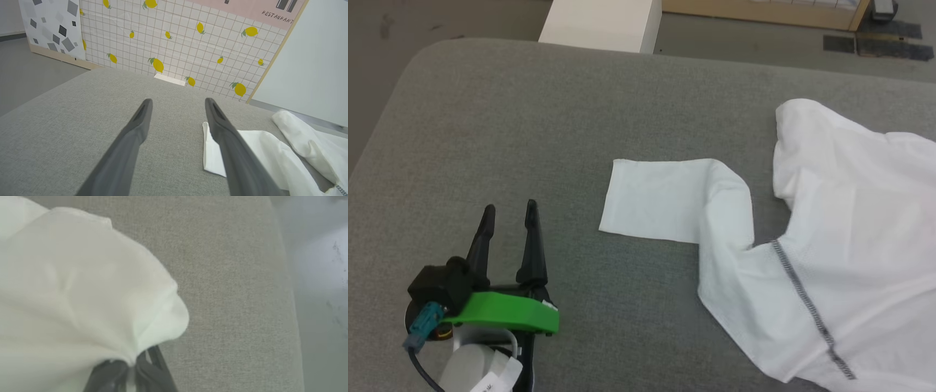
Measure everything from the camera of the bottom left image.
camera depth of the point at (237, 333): 9.9 inches
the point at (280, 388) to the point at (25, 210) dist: 11.1 inches
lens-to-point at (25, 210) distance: 6.5 inches
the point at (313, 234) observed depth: 37.5 inches
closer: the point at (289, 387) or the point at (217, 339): the point at (217, 339)
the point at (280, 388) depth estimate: 10.6 inches
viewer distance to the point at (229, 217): 11.3 inches
